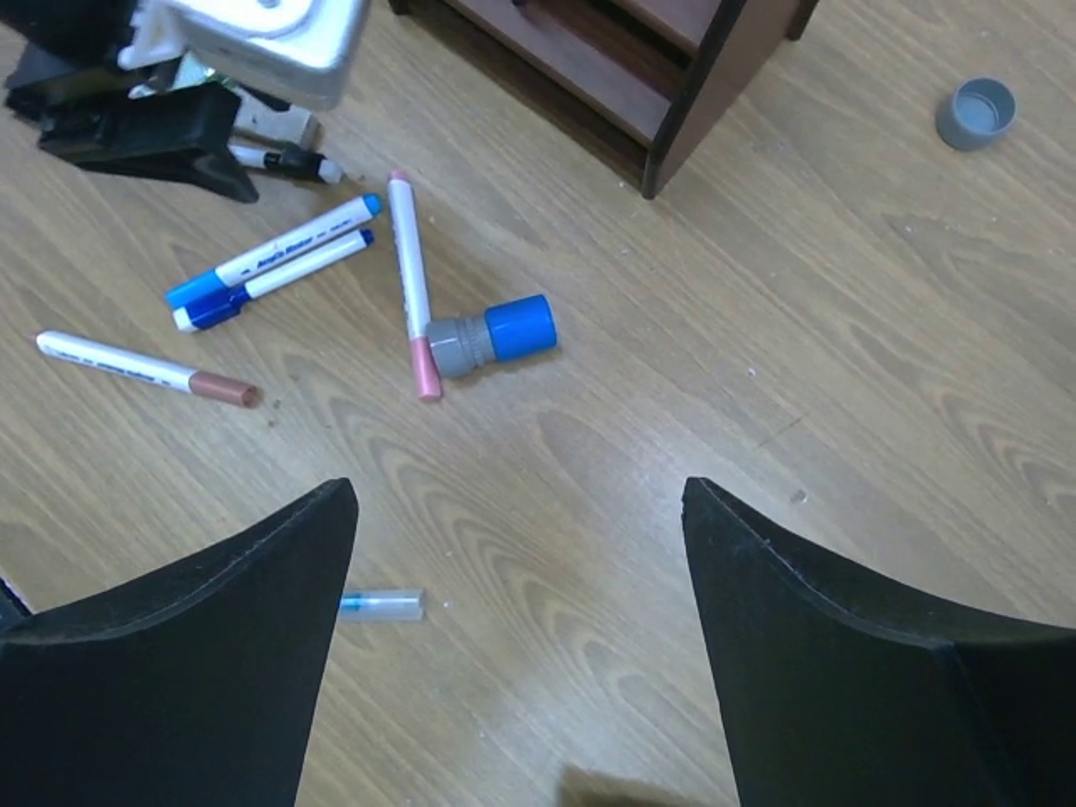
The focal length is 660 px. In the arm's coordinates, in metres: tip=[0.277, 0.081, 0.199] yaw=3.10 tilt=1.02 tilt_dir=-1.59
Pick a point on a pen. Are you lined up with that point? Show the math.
Pen: pixel (357, 210)
Spot straight below the gripper: (544, 500)
Gap right in the picture: about -0.097 m
Gap up in the picture: about 0.152 m
Picture right, in the arm's axes = (cos(yaw), sin(yaw)) = (cos(3.10), sin(3.10)) = (-0.999, 0.042)
Picture up, in the arm's axes = (-sin(yaw), cos(yaw)) = (-0.042, -0.999)
Move = gap right * picture right + gap up * picture up = -0.097 * (-0.999, 0.042) + 0.152 * (-0.042, -0.999) = (0.091, -0.156) m
Target = tip + move = (0.277, 0.081) + (0.091, -0.156) = (0.368, -0.075) m
Distance to move = sqrt(0.091^2 + (-0.156)^2) = 0.181 m
Lined up (within 0.02 m)? 0.181 >= 0.02, so no
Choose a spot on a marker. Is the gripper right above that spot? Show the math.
Marker: pixel (58, 345)
Spot straight below the gripper: (544, 500)
Gap right in the picture: about -0.257 m
Gap up in the picture: about 0.083 m
Picture right, in the arm's axes = (cos(yaw), sin(yaw)) = (cos(3.10), sin(3.10)) = (-0.999, 0.042)
Picture up, in the arm's axes = (-sin(yaw), cos(yaw)) = (-0.042, -0.999)
Move = gap right * picture right + gap up * picture up = -0.257 * (-0.999, 0.042) + 0.083 * (-0.042, -0.999) = (0.253, -0.094) m
Target = tip + move = (0.277, 0.081) + (0.253, -0.094) = (0.530, -0.013) m
Distance to move = sqrt(0.253^2 + (-0.094)^2) = 0.270 m
Lined up (within 0.02 m)? 0.270 >= 0.02, so no
